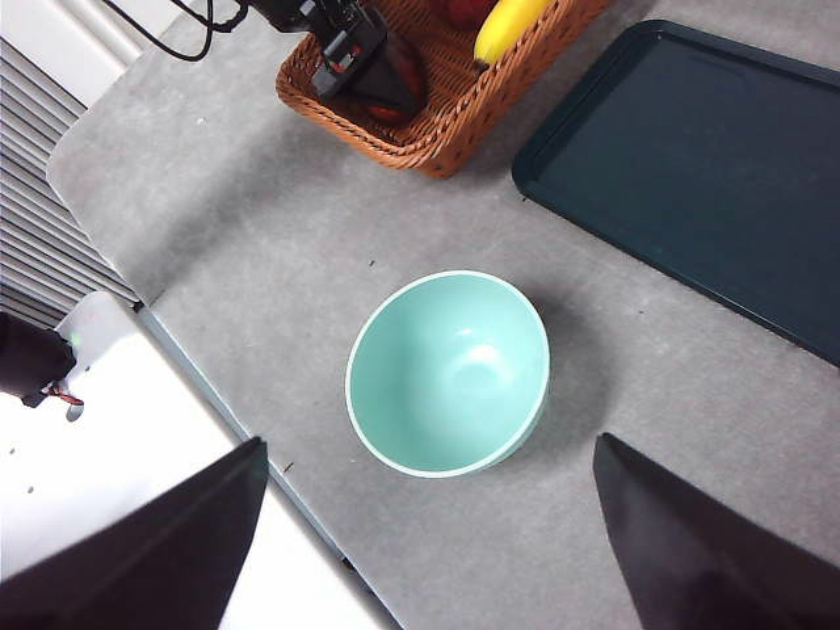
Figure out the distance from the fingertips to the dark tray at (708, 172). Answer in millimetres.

321 millimetres, roughly.

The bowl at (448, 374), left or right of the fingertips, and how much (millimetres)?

11 millimetres to the right to line up with the bowl at (448, 374).

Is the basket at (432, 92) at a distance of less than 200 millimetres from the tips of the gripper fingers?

no

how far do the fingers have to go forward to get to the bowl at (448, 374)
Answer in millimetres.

Still 226 millimetres.

